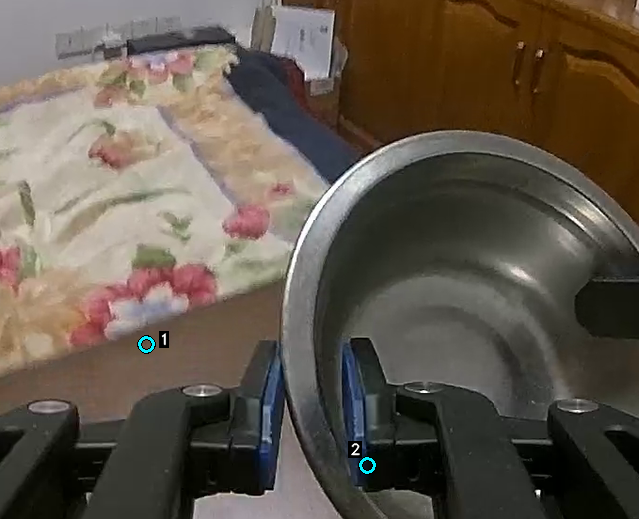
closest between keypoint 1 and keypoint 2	keypoint 2
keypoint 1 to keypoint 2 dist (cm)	35.4
